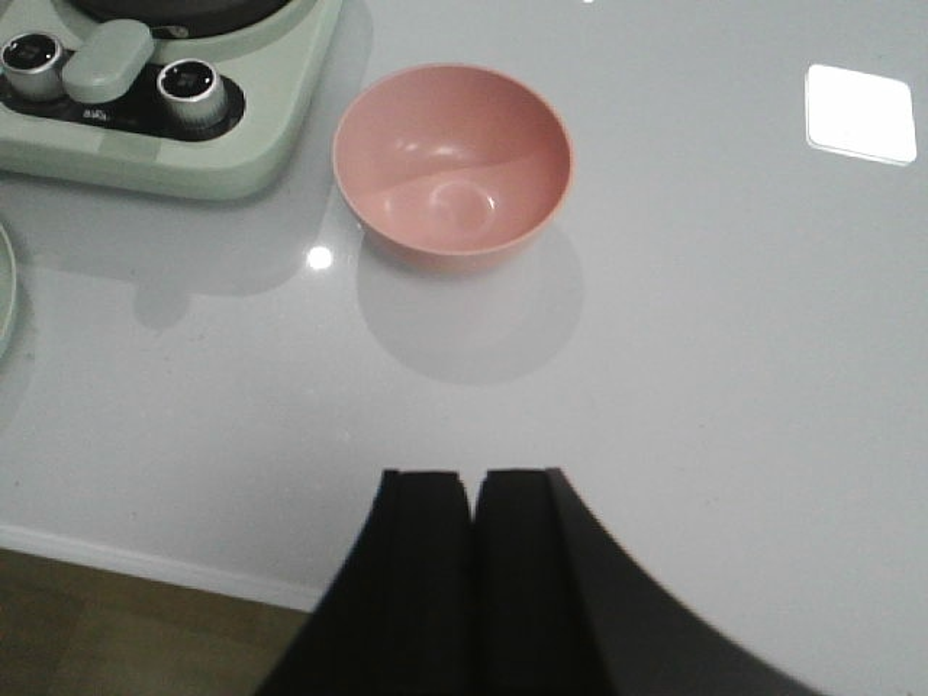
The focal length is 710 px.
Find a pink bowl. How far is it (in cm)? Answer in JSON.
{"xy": [453, 163], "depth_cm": 45.3}
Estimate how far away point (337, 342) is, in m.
0.404
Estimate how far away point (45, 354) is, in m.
0.390
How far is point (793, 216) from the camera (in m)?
0.464
